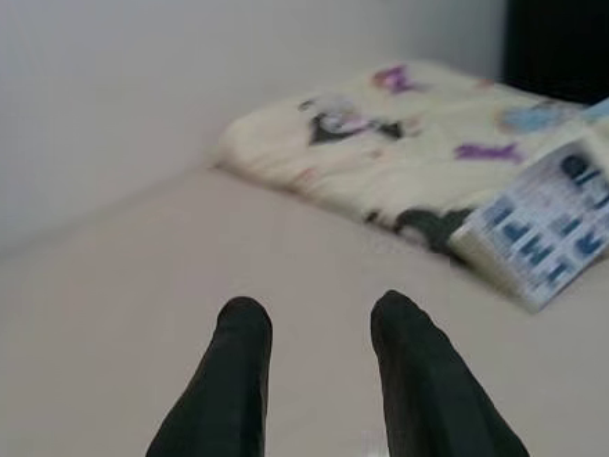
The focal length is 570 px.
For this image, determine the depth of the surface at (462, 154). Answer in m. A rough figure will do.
0.99 metres
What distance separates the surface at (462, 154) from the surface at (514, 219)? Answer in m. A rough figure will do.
0.25 metres
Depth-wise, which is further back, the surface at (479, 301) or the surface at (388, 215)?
the surface at (388, 215)
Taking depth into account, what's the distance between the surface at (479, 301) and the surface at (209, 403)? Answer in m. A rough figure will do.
0.71 metres
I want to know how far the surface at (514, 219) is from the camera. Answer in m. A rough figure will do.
0.77 metres
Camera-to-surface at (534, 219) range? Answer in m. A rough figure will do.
0.77 metres
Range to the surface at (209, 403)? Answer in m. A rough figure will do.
0.07 metres
